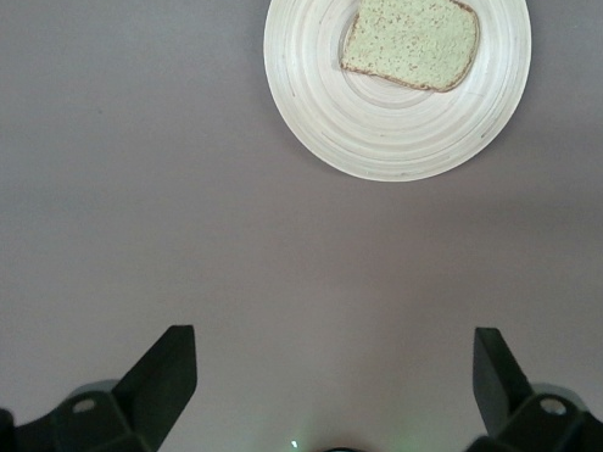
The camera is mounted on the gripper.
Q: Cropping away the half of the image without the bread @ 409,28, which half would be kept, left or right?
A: right
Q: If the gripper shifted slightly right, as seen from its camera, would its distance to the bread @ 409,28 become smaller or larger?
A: smaller
